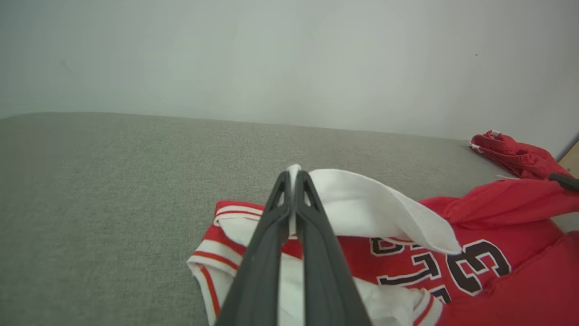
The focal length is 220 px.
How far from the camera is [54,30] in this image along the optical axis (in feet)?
1.161

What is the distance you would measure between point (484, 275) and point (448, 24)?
594 millimetres

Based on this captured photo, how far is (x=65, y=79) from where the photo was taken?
39.7cm

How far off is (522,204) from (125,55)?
0.652 metres

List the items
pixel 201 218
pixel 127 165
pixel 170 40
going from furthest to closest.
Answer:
pixel 170 40, pixel 127 165, pixel 201 218

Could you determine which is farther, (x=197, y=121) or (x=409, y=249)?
(x=197, y=121)

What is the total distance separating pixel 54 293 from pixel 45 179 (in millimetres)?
122

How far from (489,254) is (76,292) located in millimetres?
335

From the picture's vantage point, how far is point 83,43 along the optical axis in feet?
1.231

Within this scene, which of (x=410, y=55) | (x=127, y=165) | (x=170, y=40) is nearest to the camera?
(x=127, y=165)

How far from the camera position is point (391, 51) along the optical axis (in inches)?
20.25

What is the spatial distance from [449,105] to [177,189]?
0.769 m

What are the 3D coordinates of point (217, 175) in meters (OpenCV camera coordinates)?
(-0.074, 0.003, 0.226)

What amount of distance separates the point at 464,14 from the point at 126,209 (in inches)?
30.24

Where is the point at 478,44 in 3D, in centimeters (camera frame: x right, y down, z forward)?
(50.6, -34.2, 54.8)

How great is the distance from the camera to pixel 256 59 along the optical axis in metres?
0.462

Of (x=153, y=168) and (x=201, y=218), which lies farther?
(x=153, y=168)

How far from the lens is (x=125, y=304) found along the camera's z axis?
0.409ft

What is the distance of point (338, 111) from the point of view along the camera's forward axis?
57.3 cm

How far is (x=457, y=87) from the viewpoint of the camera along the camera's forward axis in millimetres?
610

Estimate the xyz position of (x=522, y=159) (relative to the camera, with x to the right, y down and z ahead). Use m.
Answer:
(0.421, -0.025, 0.369)

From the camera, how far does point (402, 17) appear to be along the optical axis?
475 mm

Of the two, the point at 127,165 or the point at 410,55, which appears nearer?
the point at 127,165
